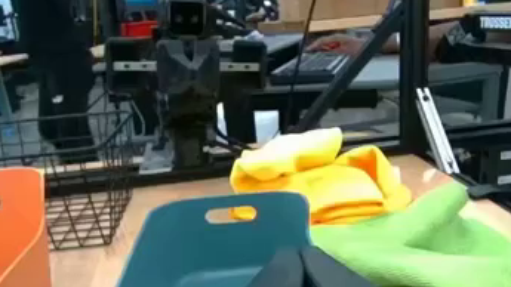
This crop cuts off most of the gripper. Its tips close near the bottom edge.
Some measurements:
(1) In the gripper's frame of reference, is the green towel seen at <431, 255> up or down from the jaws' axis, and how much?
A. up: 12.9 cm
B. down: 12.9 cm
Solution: B
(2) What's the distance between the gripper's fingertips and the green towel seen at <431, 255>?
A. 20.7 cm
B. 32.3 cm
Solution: B
